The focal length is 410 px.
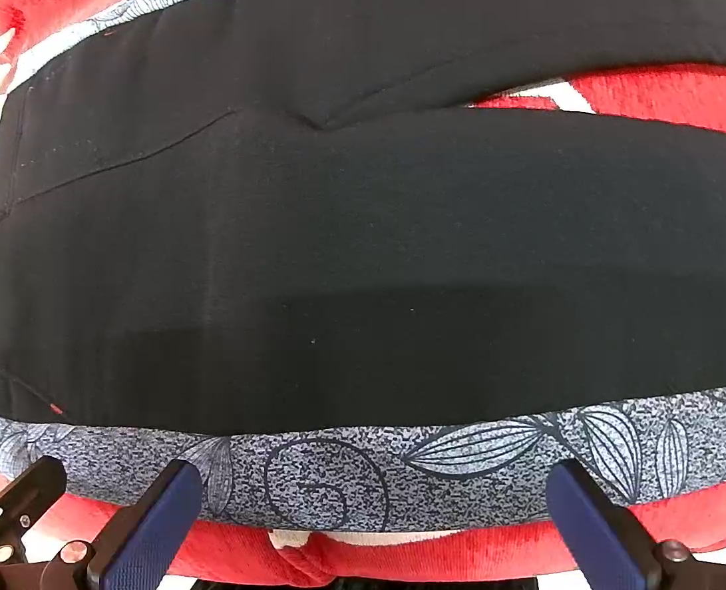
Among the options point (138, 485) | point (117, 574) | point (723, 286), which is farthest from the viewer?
point (138, 485)

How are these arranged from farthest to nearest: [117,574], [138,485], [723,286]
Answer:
1. [138,485]
2. [723,286]
3. [117,574]

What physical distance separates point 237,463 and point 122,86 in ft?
0.511

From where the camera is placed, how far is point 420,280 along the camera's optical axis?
108 mm

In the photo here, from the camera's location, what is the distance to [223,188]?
12.1cm

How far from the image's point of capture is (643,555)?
0.185 ft

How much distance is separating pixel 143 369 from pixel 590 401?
0.479 feet

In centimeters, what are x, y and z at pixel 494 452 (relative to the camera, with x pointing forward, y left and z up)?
(10.9, -3.9, -4.5)

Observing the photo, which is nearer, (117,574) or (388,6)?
(117,574)

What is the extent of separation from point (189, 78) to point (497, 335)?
0.139 metres

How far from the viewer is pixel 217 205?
121 millimetres

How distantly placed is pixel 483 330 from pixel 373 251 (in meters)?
0.036

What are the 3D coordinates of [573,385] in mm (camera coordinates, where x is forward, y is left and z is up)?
(104, -60, -24)

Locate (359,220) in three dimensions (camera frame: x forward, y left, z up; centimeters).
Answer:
(11.1, 0.1, 2.0)

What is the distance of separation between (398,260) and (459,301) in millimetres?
19

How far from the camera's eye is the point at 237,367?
4.71 inches

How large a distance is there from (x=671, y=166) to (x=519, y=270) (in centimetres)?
6.4

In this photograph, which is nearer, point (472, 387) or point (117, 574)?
point (117, 574)

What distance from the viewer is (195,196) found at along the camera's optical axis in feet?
0.408

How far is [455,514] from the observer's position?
0.113 m

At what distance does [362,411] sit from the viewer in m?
0.115

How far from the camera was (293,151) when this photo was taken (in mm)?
117

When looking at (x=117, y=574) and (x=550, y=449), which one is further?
(x=550, y=449)
